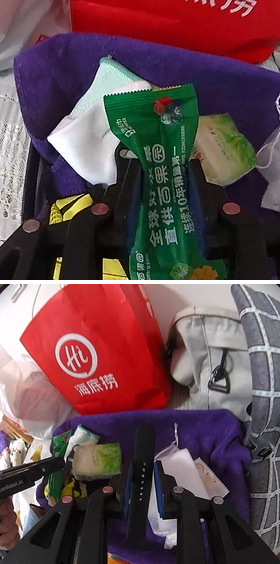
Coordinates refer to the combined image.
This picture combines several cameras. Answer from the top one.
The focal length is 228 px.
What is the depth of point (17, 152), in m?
0.153
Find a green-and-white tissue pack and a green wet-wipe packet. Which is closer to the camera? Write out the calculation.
Green-and-white tissue pack: pixel (223, 143), depth ~ 16.4 cm
Green wet-wipe packet: pixel (165, 184), depth ~ 11.1 cm
Depths: 11.1 < 16.4
Closer to the camera: green wet-wipe packet
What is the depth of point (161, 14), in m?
0.189
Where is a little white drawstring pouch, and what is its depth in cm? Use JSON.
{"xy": [279, 143], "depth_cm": 21.1}
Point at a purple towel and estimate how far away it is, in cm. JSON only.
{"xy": [242, 88], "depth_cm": 22.8}
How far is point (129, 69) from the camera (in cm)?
19.1
